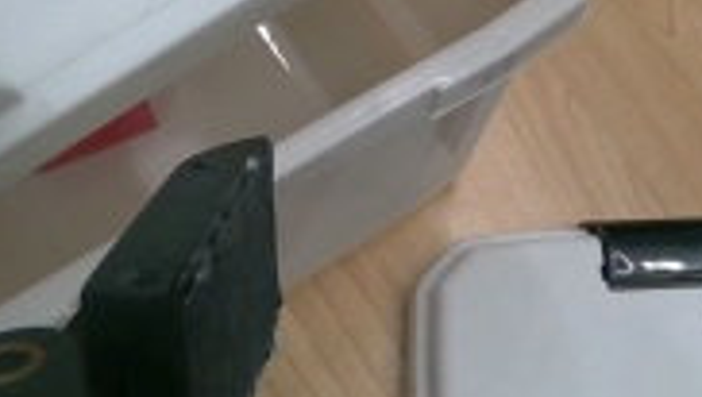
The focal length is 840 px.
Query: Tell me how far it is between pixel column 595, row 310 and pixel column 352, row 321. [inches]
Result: Straight line: 3.0 inches.
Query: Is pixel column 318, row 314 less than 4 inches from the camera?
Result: No
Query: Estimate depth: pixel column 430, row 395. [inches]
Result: It's 9.5 inches away.
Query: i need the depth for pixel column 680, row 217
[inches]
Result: I'd estimate 10.1 inches.
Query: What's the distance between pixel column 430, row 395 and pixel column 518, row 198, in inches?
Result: They're about 3.1 inches apart.
